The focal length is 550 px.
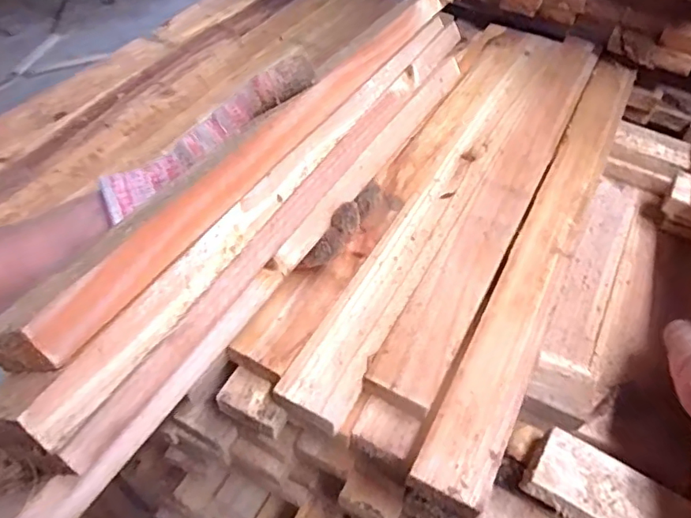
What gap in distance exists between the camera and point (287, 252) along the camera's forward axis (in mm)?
312

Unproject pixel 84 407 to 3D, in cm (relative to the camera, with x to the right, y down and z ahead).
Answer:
(-8.9, 5.1, 19.2)

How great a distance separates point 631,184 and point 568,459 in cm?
34.5

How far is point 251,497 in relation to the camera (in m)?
0.494

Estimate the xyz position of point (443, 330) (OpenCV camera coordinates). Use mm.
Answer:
(63, 45, 345)

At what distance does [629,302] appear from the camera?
0.463 m

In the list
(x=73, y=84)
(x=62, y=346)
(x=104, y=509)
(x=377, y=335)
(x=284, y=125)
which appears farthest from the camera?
(x=104, y=509)

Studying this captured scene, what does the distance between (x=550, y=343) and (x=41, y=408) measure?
0.364m

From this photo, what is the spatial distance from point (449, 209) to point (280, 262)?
6.55 inches

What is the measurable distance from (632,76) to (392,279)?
1.277 feet

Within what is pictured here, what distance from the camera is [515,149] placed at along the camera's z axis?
1.538 ft

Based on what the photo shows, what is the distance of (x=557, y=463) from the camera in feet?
1.081

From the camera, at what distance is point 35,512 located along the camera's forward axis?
20.3cm

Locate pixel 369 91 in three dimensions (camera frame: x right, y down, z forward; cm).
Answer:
(1.7, -11.9, 39.1)

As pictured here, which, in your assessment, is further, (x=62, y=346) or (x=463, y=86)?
(x=463, y=86)

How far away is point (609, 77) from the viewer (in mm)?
556

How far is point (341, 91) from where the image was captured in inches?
13.91

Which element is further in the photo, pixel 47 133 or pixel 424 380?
pixel 47 133

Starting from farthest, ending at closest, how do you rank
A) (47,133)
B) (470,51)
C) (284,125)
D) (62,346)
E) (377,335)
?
(470,51)
(47,133)
(377,335)
(284,125)
(62,346)

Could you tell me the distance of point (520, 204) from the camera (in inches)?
16.72

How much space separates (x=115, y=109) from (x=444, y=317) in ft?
1.102

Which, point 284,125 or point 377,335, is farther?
point 377,335

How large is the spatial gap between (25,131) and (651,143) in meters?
0.577
